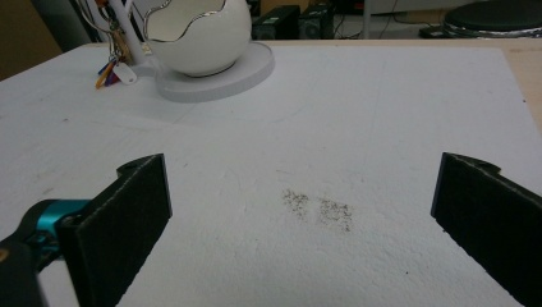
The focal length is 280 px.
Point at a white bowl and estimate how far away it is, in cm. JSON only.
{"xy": [196, 28], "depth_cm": 29.6}
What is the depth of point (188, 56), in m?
0.315
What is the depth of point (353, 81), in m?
0.318
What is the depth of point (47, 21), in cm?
193.9
